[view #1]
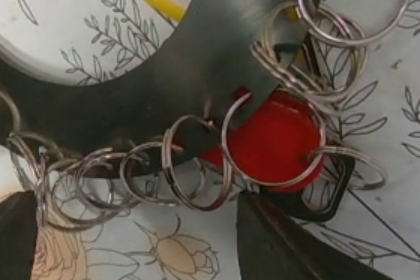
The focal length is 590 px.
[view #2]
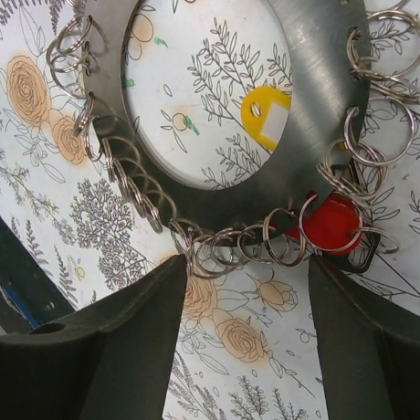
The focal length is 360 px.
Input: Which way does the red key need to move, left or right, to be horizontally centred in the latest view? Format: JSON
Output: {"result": "left"}
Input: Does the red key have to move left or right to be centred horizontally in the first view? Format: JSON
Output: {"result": "left"}
